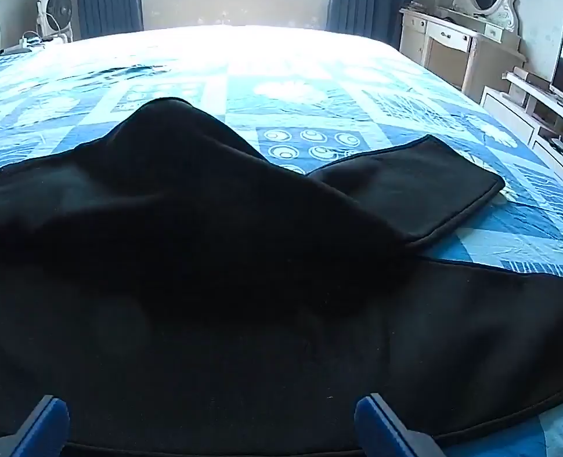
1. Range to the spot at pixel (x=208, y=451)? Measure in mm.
Roughly 134 mm
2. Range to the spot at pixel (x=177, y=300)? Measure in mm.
Roughly 200 mm
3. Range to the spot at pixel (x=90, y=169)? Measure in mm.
Roughly 286 mm
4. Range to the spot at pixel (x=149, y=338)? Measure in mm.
Roughly 178 mm
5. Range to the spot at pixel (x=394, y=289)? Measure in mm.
Roughly 228 mm
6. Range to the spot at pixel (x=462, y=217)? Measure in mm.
Roughly 314 mm
